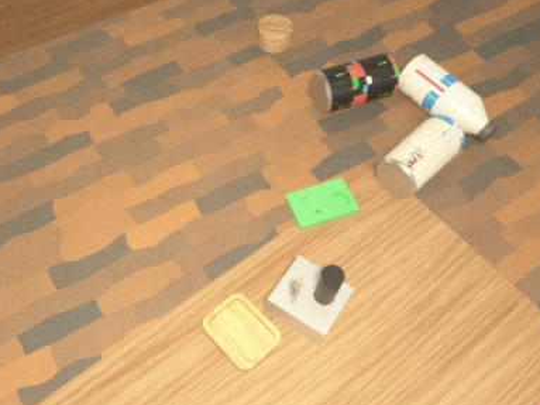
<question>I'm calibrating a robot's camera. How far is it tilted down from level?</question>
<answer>57 deg</answer>
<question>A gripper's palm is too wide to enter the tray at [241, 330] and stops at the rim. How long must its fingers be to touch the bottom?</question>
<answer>0.01 m</answer>
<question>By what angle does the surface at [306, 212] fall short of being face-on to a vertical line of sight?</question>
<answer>1 deg</answer>
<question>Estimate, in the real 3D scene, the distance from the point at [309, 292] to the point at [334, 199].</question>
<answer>0.17 m</answer>
